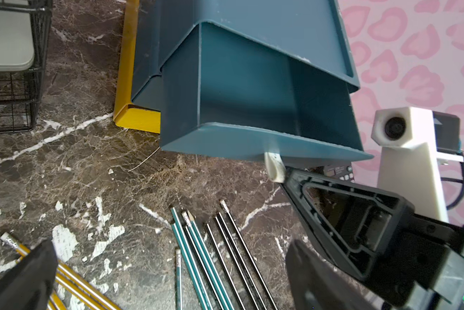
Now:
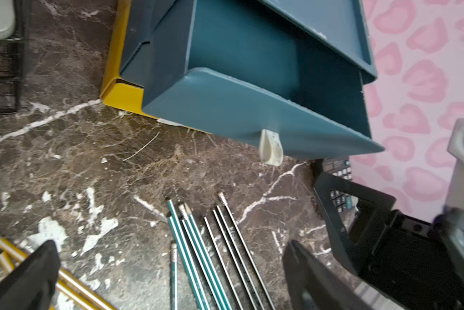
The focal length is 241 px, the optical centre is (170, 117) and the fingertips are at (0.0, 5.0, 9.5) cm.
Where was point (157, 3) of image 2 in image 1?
[162, 42]
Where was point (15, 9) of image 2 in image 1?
[34, 45]
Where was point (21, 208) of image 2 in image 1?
[36, 216]
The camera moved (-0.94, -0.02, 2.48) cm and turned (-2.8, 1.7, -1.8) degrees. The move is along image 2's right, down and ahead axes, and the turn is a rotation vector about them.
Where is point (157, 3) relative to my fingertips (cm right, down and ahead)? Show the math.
In image 1: (162, 42)
Lens distortion: small, but non-square pixels can throw off triangulation
Depth by eye ≈ 17.8 cm
Right of the camera ≈ -1.0 cm
Down from the camera ≈ -7.9 cm
Offset = (right, down, depth) - fingertips = (-1.0, -7.9, 17.8) - (0.0, 5.0, 9.5) = (-1.0, -12.9, 8.3) cm
Between the fingers? no
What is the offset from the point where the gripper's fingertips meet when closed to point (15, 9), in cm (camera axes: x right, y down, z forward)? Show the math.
In image 1: (34, 45)
Lens distortion: small
With the camera's turn undone = (34, 45) rotated by (2.8, -1.7, 1.8) degrees = (25, 26)
Parallax in y = 26 - 9 = 17 px
Pixels from centre = 26 - 117 = -91 px
Depth = (focal length · move down - pixels from centre · move ahead) / parallax = (241 · (-0.02) - (-91) · 2.48) / 17 = (-4.82 - (-225.68)) / 17 = 220.86 / 17 = 13.0 cm
Right of the camera ≈ -8.4 cm
Down from the camera ≈ -5.5 cm
Offset = (right, down, depth) - fingertips = (-8.4, -5.5, 13.0) - (0.0, 5.0, 9.5) = (-8.4, -10.5, 3.5) cm
Between the fingers? no
